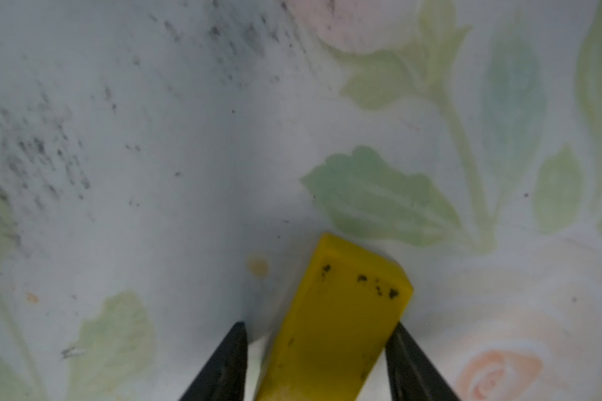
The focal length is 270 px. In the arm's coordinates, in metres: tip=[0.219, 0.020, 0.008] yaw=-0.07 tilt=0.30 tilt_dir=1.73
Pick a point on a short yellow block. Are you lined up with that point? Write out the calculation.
Short yellow block: at (352, 286)
Going straight down, the gripper lands at: (307, 329)
Offset right in the image ≈ 0.014 m
Offset up in the image ≈ 0.023 m
Image right, in the arm's axes = (cos(yaw), sin(yaw)) = (cos(-0.07), sin(-0.07)) = (0.998, -0.070)
Image up, in the arm's axes = (-sin(yaw), cos(yaw)) = (0.070, 0.998)
Move = offset right × image right + offset up × image up = 0.014 × (0.998, -0.070) + 0.023 × (0.070, 0.998) = (0.016, 0.022) m
Goal = tip + move = (0.219, 0.020) + (0.016, 0.022) = (0.235, 0.042) m
Distance to move = √(0.016² + 0.022²) = 0.027 m
Lined up (within 0.02 m)? 0.027 ≥ 0.02, so no
